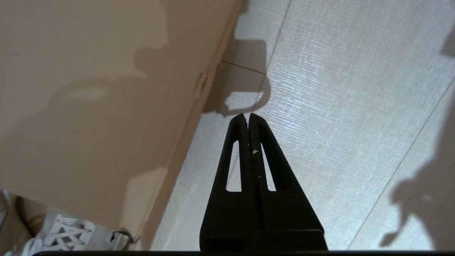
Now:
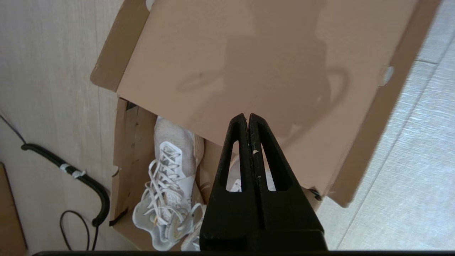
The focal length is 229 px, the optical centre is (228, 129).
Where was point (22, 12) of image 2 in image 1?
out of view
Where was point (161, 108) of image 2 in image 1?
out of view
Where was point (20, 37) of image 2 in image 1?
out of view
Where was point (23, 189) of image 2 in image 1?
out of view
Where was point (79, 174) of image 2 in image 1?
out of view
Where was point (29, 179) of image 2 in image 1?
out of view
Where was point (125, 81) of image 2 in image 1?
out of view
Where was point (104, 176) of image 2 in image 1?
out of view
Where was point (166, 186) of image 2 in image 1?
out of view
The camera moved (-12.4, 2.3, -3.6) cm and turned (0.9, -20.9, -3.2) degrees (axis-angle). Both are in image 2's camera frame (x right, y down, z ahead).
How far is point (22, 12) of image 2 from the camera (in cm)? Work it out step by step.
Same point in image 1: out of view, so can't triangulate
Estimated depth ≈ 60.9 cm
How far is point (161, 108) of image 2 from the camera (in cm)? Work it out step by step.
Same point in image 1: out of view, so can't triangulate
Estimated depth ≈ 33.5 cm
